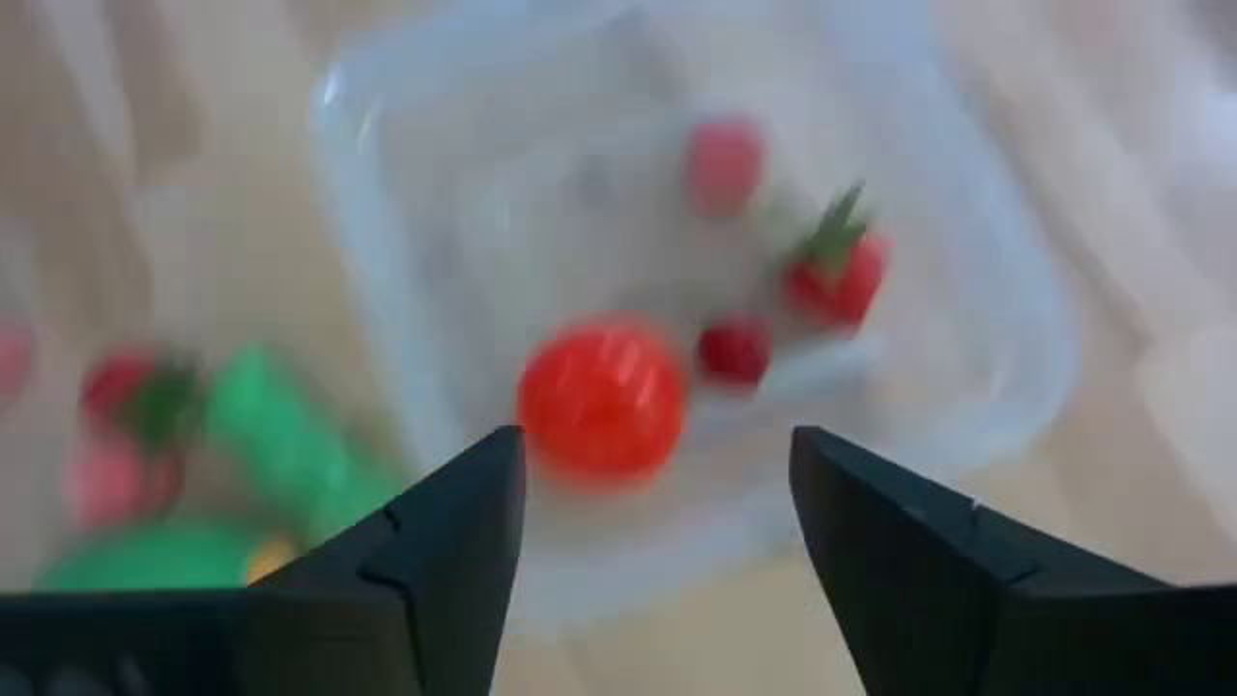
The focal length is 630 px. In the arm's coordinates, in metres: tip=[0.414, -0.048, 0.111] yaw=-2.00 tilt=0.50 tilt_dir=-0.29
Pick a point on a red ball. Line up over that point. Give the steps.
Red ball: pixel (604, 403)
Going straight down, the gripper lands at: (673, 448)
Error right in the image ≈ -0.021 m
Error up in the image ≈ 0.013 m
Image right, in the arm's axes = (cos(yaw), sin(yaw)) = (cos(-2.00), sin(-2.00)) = (-0.416, -0.909)
Image up, in the arm's axes = (-sin(yaw), cos(yaw)) = (0.909, -0.416)
Move = error right × image right + error up × image up = -0.021 × (-0.416, -0.909) + 0.013 × (0.909, -0.416) = (0.021, 0.014) m
Target = tip + move = (0.414, -0.048) + (0.021, 0.014) = (0.435, -0.034) m
Distance to move = √(0.021² + 0.014²) = 0.025 m
Lined up before moving (within 0.02 m)? 0.025 ≥ 0.02, so no
